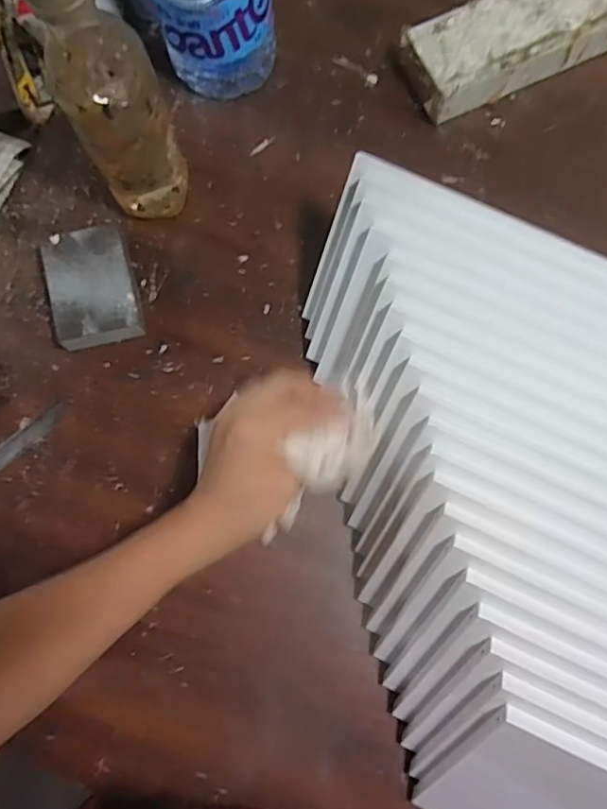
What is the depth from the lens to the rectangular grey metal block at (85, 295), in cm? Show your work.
Edges: (79, 229), (102, 345)
Physical span across the line of sight: about 10.2 cm
Apparent span = sqrt((102 - 79)^2 + (345 - 229)^2) = 118 px
Focal length: about 550 px
Distance from the camera = focal length * physical span / apparent span = 550 * 10.2 / 118 = 47.5 cm
